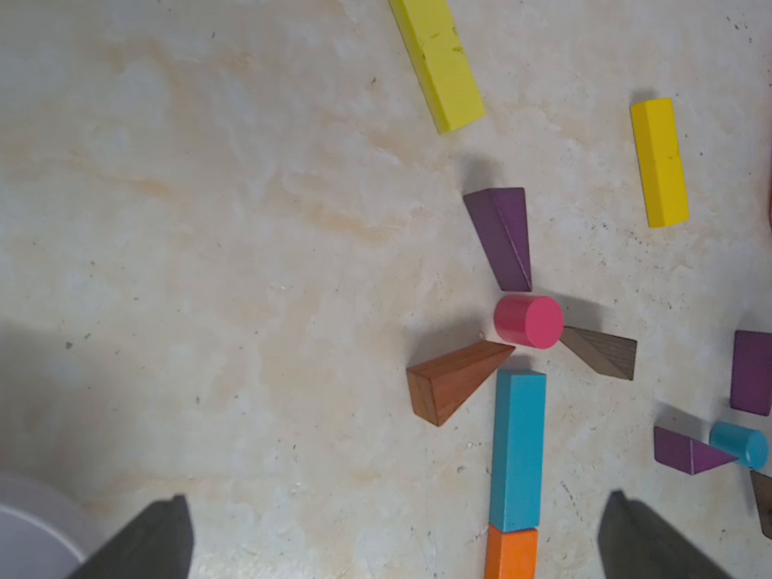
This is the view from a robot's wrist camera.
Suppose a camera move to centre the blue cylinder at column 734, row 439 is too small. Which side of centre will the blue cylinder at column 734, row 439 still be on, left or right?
Right
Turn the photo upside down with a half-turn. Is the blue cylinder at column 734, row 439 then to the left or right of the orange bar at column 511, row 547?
Left
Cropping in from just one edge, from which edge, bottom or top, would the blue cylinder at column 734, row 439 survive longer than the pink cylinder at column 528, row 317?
Top
